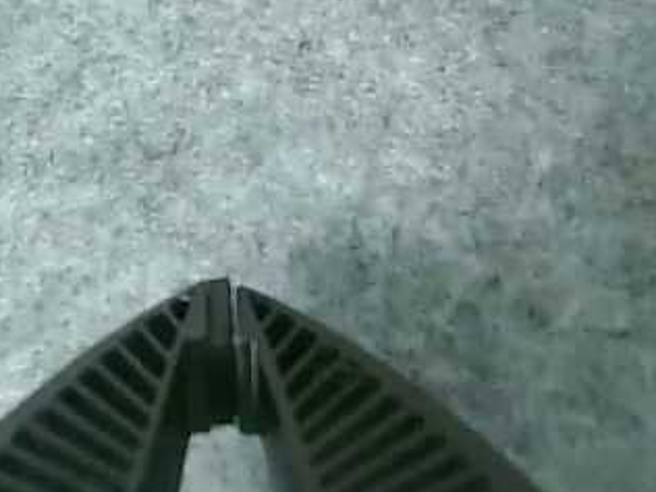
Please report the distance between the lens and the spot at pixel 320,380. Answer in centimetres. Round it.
11 centimetres.

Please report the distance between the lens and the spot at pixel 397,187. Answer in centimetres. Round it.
17 centimetres.

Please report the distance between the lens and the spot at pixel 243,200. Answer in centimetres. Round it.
17 centimetres.

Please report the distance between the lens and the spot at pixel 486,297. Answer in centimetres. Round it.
16 centimetres.

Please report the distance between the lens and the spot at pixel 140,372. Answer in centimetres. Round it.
11 centimetres.

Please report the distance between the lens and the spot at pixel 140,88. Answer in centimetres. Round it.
17 centimetres.

